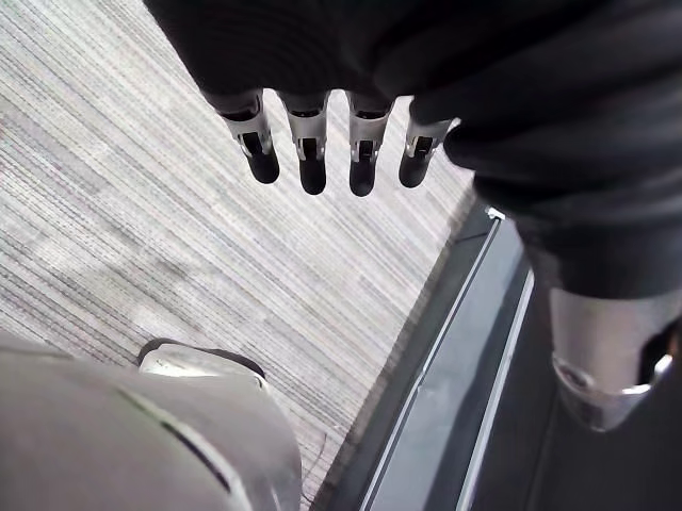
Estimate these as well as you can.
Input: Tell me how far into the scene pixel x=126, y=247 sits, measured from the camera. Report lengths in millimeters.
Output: 490
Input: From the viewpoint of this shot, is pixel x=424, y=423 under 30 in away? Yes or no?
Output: yes
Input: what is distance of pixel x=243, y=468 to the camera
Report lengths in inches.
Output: 5.4
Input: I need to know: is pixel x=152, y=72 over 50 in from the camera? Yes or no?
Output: no
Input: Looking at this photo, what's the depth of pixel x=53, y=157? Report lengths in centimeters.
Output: 46.4
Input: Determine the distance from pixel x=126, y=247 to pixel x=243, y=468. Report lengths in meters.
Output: 0.471
